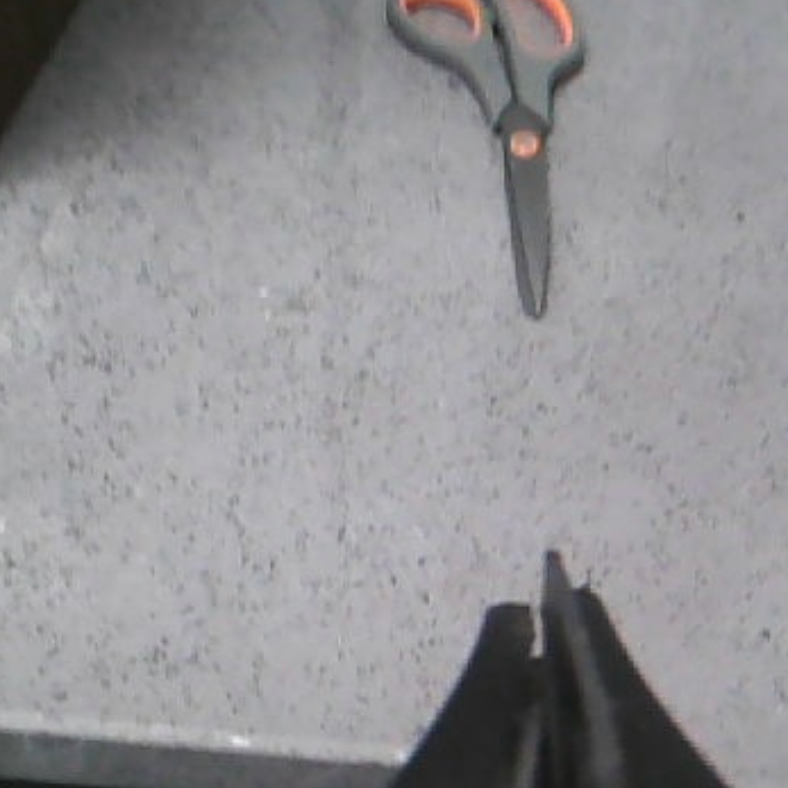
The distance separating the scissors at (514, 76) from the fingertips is 14 in.
